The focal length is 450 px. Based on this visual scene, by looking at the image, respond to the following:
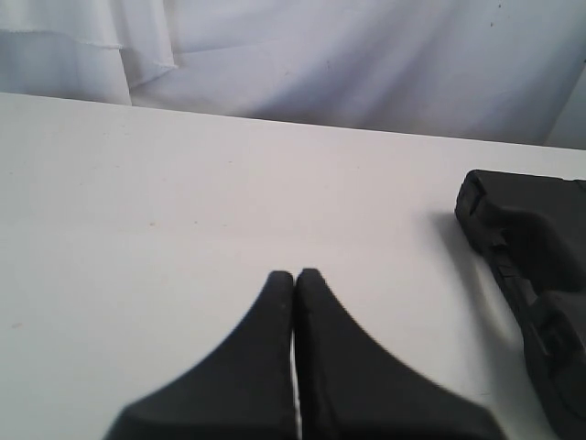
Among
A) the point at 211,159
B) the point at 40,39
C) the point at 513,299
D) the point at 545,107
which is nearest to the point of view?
the point at 513,299

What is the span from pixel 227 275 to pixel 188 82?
55.1 centimetres

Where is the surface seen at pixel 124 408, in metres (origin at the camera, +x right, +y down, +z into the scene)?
(-0.104, 0.131, 0.286)

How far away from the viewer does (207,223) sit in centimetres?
45.7

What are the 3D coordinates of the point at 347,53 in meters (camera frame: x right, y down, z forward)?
(0.101, -0.263, 0.815)

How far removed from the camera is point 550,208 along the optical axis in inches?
16.42

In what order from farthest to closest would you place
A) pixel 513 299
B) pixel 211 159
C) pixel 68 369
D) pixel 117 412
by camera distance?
1. pixel 211 159
2. pixel 513 299
3. pixel 68 369
4. pixel 117 412

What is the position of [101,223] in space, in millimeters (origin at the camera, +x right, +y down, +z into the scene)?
(-187, 23, 445)

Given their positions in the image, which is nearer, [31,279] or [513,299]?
[513,299]

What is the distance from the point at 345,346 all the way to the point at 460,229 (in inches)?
17.17

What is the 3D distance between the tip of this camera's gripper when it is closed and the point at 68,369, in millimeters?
255

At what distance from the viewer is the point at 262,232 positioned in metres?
0.450

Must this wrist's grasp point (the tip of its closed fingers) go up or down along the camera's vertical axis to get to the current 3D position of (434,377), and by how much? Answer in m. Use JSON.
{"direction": "down", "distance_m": 0.094}

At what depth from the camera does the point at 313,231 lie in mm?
458

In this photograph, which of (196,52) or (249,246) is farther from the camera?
(196,52)

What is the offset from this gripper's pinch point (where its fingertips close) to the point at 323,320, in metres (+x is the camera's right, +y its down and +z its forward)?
(0.005, -0.008, -0.031)

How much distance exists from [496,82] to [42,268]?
2.707 feet

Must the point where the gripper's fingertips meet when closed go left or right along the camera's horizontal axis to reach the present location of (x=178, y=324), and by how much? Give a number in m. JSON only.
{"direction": "left", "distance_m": 0.088}

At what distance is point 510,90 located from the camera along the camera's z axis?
88.2 centimetres

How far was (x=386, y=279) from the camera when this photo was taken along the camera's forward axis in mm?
405

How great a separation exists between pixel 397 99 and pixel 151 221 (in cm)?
58.6

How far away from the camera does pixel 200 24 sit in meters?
0.791

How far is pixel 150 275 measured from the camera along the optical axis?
38.8 cm

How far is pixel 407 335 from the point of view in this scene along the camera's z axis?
35.2 centimetres

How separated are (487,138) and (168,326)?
0.807 metres

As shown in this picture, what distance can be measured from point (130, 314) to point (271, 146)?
1.073ft

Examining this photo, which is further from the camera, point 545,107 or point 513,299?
point 545,107
